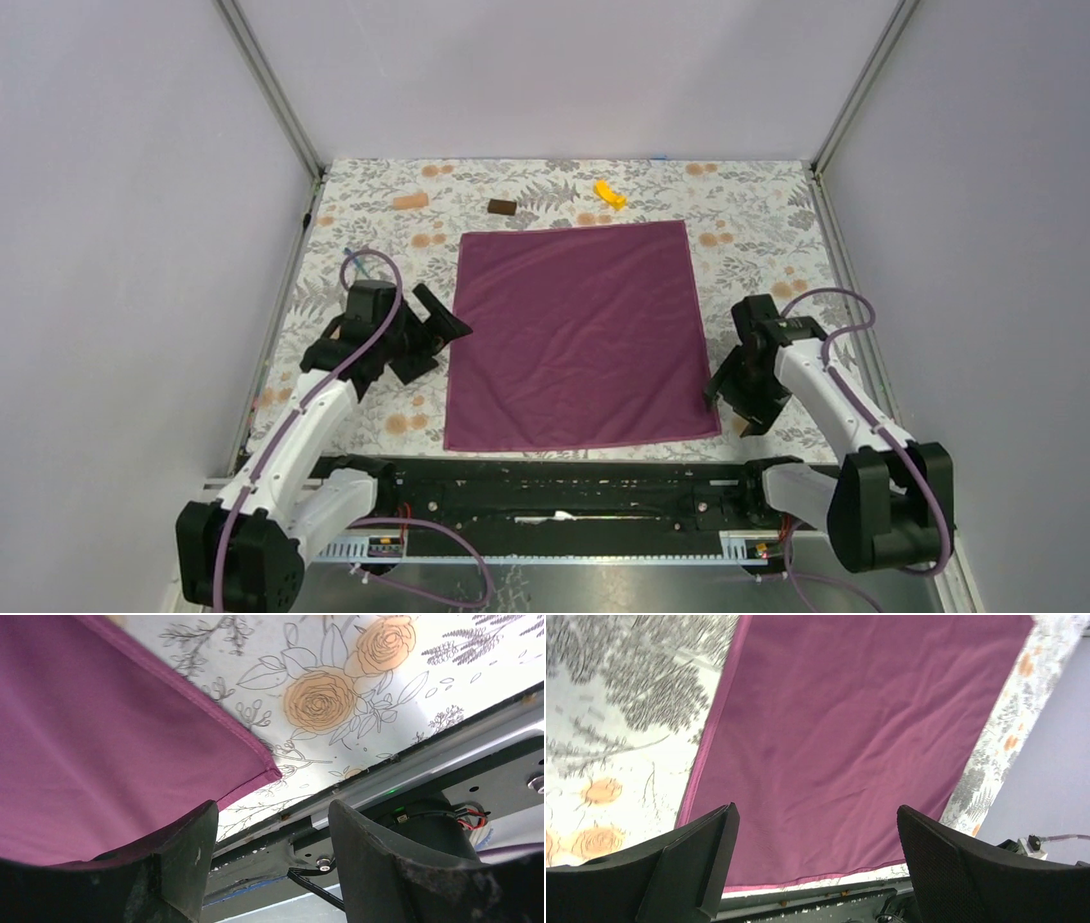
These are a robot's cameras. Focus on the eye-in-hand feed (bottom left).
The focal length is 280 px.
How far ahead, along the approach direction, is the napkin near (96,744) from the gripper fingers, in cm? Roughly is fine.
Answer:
4
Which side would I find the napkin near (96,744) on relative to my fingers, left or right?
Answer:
left
